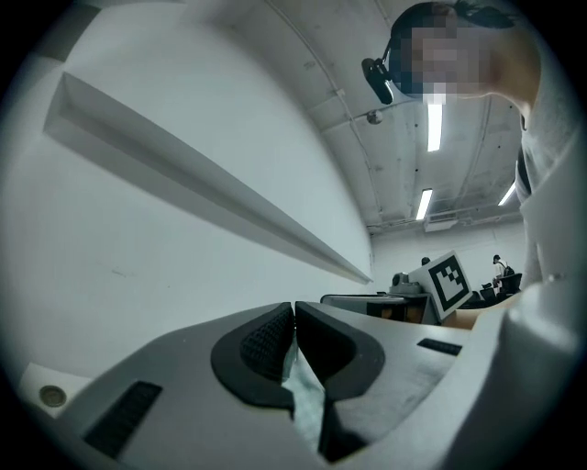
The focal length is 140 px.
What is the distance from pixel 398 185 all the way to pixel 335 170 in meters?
1.94

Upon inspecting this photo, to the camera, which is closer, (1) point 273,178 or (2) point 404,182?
(1) point 273,178

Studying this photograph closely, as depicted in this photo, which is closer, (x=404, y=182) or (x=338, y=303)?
(x=338, y=303)

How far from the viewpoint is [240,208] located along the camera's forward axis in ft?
2.27

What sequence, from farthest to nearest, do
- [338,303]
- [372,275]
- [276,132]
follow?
[372,275] > [276,132] > [338,303]

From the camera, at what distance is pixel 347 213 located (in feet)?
6.50

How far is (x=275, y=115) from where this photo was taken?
2.694 ft

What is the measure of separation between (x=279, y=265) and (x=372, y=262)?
164.58 inches

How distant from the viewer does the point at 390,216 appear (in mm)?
3656

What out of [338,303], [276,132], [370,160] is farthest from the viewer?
[370,160]

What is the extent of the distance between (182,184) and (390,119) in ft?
8.70

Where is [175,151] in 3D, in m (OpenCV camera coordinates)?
(-0.423, -0.303, 0.363)

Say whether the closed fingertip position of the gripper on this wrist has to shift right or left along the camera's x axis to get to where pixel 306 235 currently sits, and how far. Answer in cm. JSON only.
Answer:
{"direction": "right", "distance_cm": 9.2}

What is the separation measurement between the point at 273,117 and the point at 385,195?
129.01 inches

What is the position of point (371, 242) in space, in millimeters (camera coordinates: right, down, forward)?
(2778, 280, 4495)

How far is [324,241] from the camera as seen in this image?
1105 millimetres

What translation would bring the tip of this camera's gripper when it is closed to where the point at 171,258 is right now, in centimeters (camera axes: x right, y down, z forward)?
(-44.9, 3.2, 29.1)

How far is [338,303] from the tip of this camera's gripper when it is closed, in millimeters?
80

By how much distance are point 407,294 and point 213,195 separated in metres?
0.72

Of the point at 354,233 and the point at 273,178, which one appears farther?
the point at 354,233

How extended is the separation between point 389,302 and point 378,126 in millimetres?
2593

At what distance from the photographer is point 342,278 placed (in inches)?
73.21

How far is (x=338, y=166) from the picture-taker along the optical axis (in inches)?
85.53

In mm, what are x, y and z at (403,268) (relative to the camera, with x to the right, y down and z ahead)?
(3515, 1077, 3683)

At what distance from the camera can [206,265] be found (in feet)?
1.67

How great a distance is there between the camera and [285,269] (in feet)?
3.00

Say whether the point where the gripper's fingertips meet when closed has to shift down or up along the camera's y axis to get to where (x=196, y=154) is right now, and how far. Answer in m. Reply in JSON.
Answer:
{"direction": "up", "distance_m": 0.337}
